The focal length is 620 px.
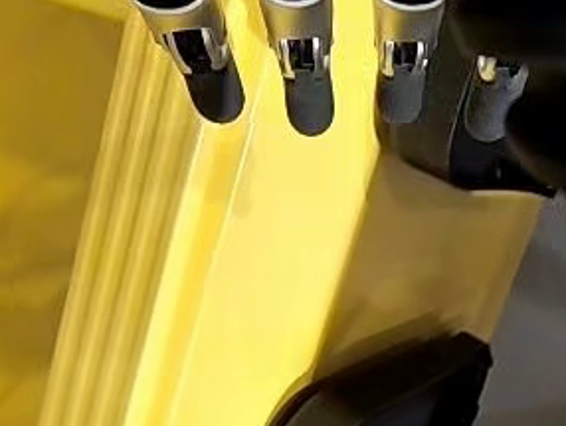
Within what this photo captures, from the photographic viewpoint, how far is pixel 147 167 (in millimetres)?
202

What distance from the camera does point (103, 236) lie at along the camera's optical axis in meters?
0.213

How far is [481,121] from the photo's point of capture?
0.592ft

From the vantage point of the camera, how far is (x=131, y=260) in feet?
0.681

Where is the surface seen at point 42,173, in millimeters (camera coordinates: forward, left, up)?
(532, 194, 31)

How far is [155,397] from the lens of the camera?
220 millimetres

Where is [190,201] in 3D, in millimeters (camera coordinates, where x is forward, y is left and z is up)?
(201, 29, 3)

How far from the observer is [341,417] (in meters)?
0.316

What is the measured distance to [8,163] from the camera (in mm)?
507

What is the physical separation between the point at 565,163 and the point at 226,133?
0.151 metres

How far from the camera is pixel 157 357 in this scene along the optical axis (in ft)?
0.702

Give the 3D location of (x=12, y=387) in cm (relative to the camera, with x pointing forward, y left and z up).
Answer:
(59.4, 24.8, -16.3)

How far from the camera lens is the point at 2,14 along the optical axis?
459 millimetres
